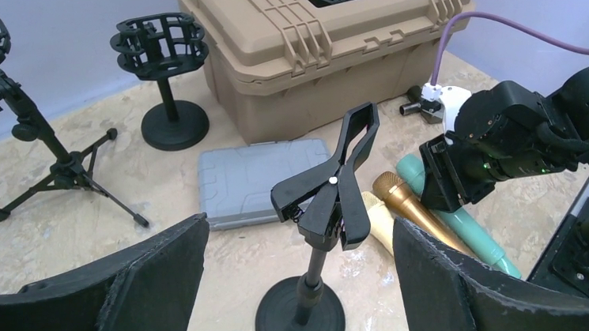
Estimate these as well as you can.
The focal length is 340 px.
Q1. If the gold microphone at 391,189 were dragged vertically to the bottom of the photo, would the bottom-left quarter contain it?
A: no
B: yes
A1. A

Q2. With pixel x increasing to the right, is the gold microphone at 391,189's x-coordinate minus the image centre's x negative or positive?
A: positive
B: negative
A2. A

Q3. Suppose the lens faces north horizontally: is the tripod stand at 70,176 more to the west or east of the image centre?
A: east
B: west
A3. B

